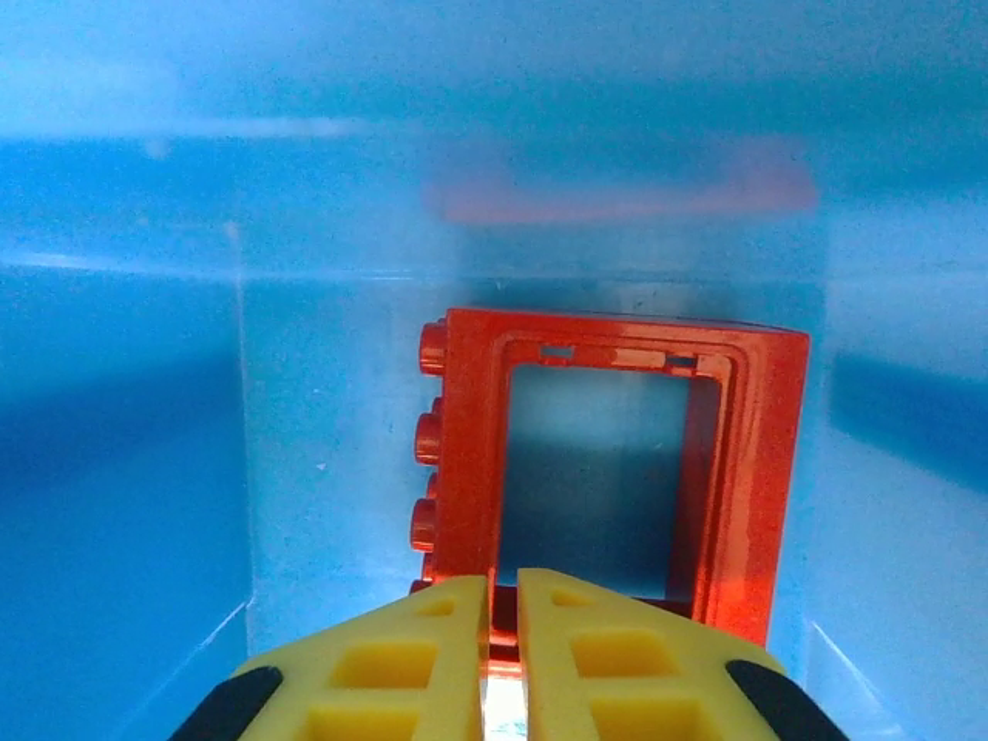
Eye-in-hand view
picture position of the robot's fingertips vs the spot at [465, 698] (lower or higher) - Higher
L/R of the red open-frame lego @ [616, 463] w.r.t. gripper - Right
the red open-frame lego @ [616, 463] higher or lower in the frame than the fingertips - Higher
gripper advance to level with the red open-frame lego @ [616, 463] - 3.2 cm
